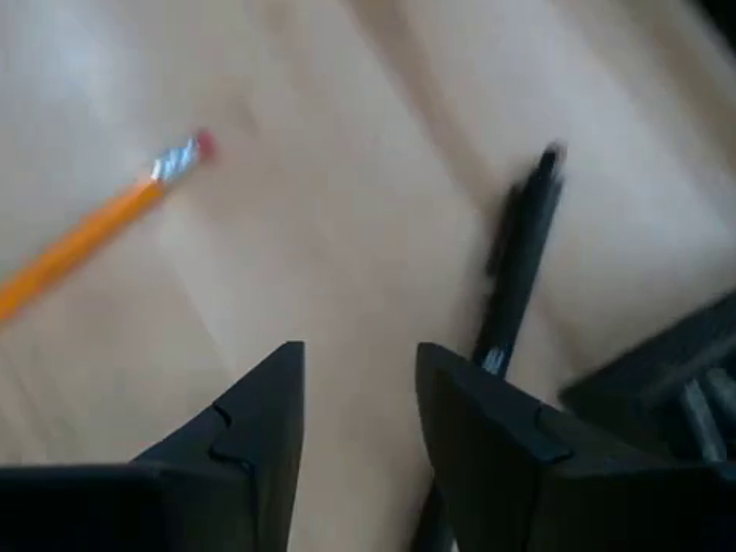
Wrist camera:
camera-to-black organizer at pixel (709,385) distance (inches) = 5.3
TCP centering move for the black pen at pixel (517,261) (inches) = right 1.8; up 0.4
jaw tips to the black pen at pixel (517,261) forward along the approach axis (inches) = 1.5
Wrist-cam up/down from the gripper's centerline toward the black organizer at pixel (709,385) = down
